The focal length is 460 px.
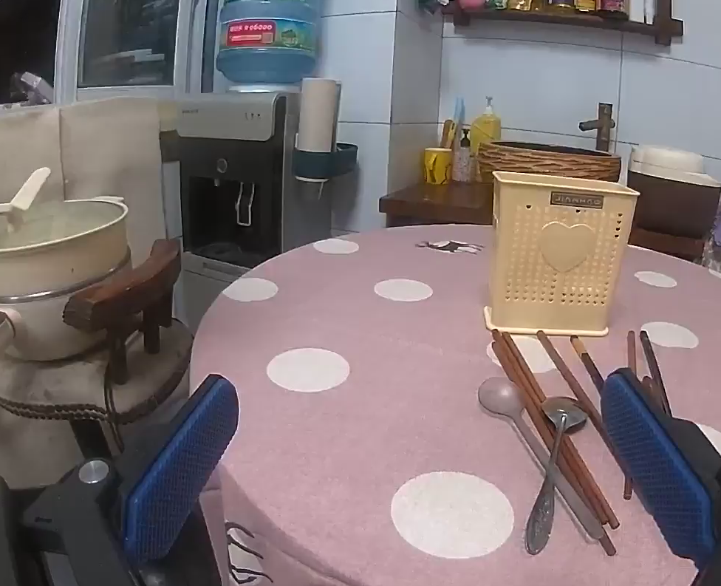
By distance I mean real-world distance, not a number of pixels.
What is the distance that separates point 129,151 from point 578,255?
992 millimetres

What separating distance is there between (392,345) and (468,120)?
45.92 inches

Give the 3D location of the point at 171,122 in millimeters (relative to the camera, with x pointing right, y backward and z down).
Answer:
(-497, -1030, -418)

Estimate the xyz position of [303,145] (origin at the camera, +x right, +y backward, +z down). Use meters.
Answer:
(-0.134, -0.975, -0.327)

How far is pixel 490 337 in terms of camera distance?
43.6 cm

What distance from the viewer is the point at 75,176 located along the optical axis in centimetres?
82.6

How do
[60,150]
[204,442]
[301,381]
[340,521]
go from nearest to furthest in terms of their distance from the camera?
[204,442] < [340,521] < [301,381] < [60,150]

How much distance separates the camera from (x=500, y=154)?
1.001 metres

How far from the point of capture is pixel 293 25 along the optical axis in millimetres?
927

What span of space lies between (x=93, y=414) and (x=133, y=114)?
0.748 metres

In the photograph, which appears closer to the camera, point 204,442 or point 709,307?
point 204,442

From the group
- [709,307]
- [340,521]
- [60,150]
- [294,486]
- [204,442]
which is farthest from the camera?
[60,150]

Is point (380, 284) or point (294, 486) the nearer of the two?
point (294, 486)

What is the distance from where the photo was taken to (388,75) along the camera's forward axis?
1.051m

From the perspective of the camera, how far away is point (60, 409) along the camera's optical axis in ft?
1.610

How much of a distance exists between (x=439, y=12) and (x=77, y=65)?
1.091 metres

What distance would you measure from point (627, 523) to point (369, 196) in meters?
1.067

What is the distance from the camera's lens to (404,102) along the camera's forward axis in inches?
45.21

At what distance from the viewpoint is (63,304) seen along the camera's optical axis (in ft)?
1.609

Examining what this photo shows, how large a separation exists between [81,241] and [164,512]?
0.541 metres

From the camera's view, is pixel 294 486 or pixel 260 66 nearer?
pixel 294 486

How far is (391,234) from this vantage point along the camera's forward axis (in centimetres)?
77.3

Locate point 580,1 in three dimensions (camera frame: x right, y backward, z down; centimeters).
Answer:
(62.7, -101.1, -85.0)
